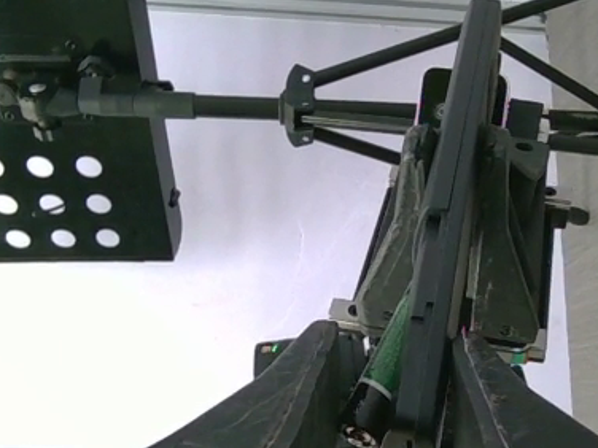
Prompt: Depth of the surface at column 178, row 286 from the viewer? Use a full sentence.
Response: The z-distance from the camera to the surface at column 178, row 286 is 82.0 centimeters.

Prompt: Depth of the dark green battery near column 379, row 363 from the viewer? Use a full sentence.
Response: The z-distance from the camera to the dark green battery near column 379, row 363 is 14.0 centimeters.

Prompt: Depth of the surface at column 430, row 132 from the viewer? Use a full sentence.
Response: The z-distance from the camera to the surface at column 430, row 132 is 18.6 centimeters.

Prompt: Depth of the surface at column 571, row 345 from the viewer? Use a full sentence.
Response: The z-distance from the camera to the surface at column 571, row 345 is 70.5 centimeters.

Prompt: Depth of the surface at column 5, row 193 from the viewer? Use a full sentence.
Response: The z-distance from the camera to the surface at column 5, row 193 is 69.3 centimeters.

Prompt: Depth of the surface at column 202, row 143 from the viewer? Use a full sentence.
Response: The z-distance from the camera to the surface at column 202, row 143 is 86.3 centimeters.

